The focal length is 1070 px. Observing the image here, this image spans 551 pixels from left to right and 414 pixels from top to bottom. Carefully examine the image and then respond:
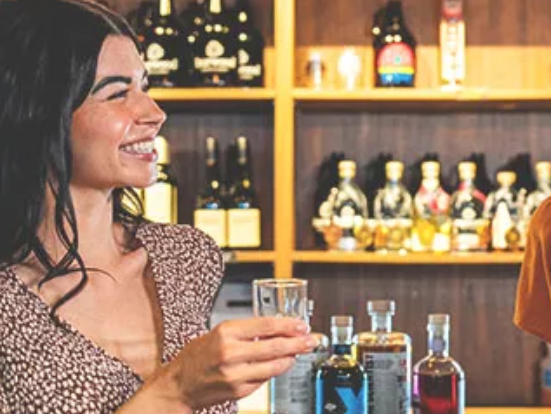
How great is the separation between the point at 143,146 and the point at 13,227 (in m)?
0.20

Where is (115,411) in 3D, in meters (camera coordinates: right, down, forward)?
(-0.18, 0.23, 1.22)

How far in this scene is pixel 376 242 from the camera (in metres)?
3.16

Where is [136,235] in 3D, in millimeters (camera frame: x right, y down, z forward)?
(-192, 40, 1506)

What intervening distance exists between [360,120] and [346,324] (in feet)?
5.43

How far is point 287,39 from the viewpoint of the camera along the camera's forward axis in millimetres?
3063

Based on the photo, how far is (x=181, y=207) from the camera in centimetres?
341

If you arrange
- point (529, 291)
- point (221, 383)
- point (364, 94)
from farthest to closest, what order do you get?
point (364, 94) → point (529, 291) → point (221, 383)

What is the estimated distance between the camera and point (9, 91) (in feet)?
4.47

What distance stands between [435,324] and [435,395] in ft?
0.43

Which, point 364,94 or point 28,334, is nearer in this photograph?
point 28,334

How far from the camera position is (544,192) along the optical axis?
318cm

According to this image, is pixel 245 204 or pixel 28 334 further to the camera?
pixel 245 204

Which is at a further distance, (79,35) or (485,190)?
(485,190)

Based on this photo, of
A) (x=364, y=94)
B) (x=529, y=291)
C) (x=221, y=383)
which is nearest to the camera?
(x=221, y=383)

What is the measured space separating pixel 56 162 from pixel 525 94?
1940 mm

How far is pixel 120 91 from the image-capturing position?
4.69 feet

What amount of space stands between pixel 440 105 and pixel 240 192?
671mm

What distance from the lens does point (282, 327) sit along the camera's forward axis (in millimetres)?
1132

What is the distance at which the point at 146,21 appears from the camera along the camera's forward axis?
335 cm

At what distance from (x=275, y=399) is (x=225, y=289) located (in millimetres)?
1513

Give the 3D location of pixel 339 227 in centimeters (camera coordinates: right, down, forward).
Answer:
(19, 6, 316)

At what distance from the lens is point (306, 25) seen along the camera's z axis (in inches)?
133
